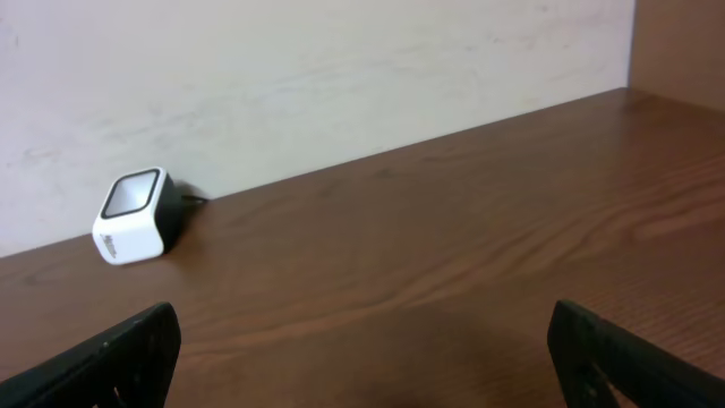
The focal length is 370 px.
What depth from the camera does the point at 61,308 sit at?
0.44m

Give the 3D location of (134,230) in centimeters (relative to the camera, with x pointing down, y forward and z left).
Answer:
(3.6, 46.3, 28.6)

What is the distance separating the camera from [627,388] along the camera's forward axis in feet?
0.23

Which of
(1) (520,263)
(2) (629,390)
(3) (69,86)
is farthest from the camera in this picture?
(3) (69,86)

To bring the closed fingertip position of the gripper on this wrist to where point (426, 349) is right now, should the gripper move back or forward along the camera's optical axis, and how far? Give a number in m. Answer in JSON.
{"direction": "forward", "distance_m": 0.181}

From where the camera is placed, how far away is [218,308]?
371mm

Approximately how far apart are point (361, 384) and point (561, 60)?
1.893 feet

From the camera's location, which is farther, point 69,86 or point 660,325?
point 69,86

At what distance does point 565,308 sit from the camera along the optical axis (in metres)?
0.09

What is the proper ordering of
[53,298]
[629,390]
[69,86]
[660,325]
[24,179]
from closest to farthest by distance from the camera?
[629,390] → [660,325] → [53,298] → [69,86] → [24,179]

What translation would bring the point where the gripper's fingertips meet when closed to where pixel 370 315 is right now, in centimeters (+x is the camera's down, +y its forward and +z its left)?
(6.3, 22.2, -1.0)

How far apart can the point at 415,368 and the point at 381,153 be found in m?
0.40

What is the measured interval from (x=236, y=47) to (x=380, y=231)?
0.33m

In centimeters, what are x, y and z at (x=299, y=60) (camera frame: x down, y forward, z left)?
(-20.5, 52.9, 8.6)

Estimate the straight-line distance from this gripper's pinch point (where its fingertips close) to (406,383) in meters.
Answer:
0.19

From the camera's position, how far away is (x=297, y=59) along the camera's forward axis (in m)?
0.53

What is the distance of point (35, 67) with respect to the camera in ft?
1.60

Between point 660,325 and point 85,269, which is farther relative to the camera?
point 85,269

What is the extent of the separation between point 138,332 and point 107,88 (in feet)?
1.85

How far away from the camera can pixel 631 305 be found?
266 millimetres

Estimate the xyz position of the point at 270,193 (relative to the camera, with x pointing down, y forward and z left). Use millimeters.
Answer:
(-15, 580, 140)

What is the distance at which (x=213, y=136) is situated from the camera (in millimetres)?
563

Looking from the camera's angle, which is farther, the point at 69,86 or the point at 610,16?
the point at 610,16

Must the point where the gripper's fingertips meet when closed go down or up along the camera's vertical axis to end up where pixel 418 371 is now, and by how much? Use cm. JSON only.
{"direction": "down", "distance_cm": 8.6}

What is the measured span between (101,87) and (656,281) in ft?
2.20

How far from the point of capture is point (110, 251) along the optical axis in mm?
476

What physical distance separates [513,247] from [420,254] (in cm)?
8.8
